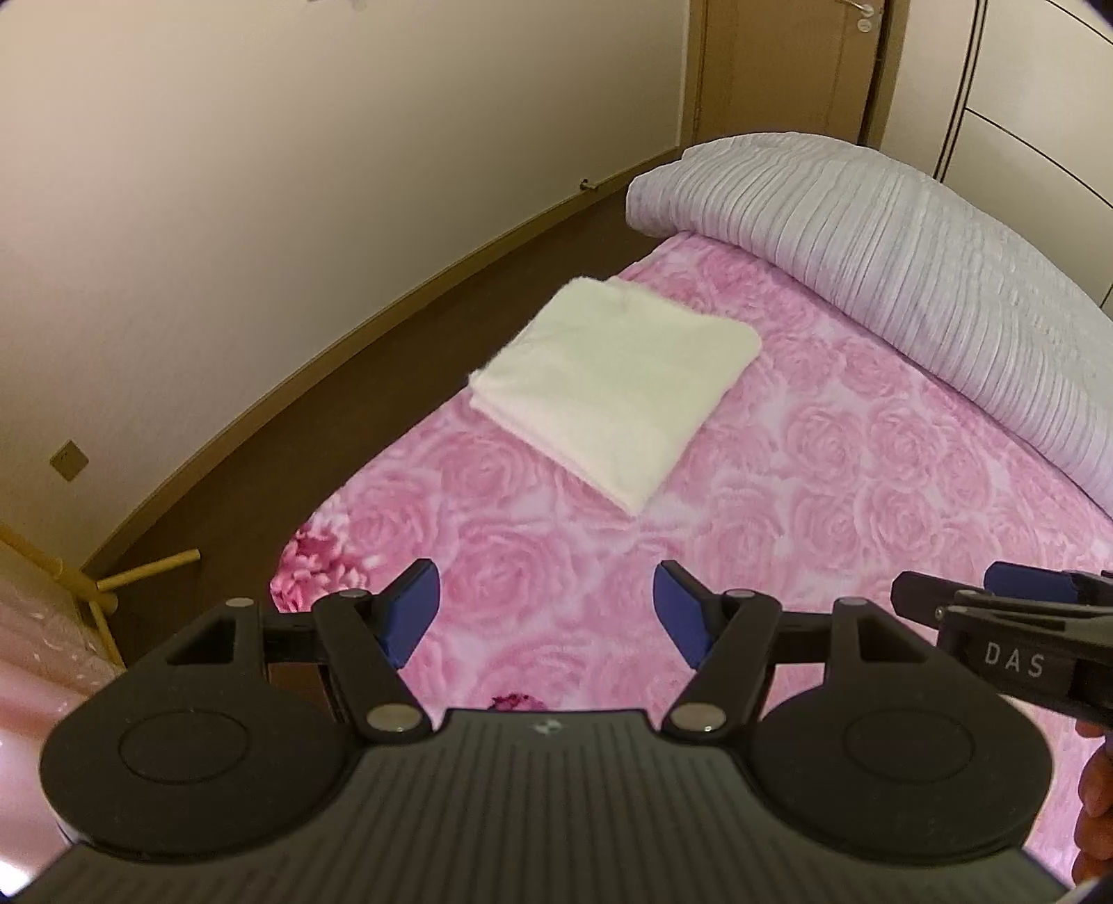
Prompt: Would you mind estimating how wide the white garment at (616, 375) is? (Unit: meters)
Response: 0.241 meters

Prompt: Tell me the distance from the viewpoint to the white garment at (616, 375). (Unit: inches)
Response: 23.5 inches

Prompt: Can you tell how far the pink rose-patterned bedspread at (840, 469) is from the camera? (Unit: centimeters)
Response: 56.8 centimeters

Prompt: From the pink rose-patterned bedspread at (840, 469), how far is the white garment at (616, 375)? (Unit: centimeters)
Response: 30.3 centimeters

